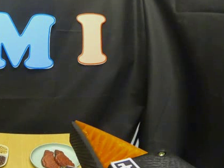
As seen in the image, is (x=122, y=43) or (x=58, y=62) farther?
(x=122, y=43)

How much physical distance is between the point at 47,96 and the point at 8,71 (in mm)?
241

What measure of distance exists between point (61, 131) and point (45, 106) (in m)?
0.202

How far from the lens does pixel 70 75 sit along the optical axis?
87.7cm

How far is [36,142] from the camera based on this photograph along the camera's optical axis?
682mm

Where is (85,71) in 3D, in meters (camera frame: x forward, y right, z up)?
(0.922, -0.145, 0.074)

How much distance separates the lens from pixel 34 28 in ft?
2.356

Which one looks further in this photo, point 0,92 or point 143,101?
point 143,101

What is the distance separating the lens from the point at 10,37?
25.93 inches

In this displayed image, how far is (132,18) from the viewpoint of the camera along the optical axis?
3.464ft

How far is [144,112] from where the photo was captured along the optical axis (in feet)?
3.294

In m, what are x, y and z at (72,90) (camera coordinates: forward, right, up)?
(0.902, -0.211, -0.040)

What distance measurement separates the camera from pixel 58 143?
27.05 inches

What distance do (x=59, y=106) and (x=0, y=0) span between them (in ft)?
2.262

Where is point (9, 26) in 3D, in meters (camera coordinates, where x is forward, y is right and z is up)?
(0.644, -0.456, 0.299)

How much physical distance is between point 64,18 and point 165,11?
0.620 m

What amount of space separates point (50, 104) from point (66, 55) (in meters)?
0.297

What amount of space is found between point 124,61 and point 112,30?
0.218 metres

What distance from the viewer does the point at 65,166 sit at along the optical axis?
55.8 cm

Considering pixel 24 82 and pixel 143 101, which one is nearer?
pixel 24 82

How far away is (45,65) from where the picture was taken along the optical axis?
0.793 meters
